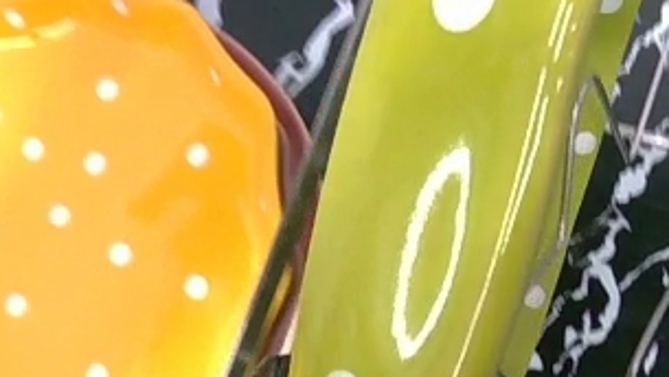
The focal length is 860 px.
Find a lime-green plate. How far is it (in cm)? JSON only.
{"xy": [499, 106], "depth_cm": 7.5}
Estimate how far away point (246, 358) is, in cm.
26.3
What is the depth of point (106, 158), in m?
0.293
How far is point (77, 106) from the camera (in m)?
0.300
